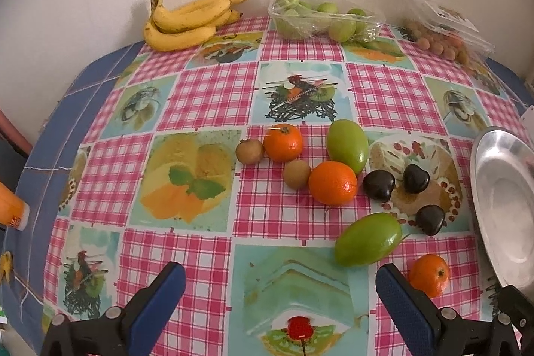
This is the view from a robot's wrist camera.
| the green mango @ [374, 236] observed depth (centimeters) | 16 |
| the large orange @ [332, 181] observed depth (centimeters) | 17 |
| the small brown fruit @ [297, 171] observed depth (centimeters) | 19 |
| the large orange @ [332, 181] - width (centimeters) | 4 |
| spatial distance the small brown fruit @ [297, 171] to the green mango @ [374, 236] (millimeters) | 82 |
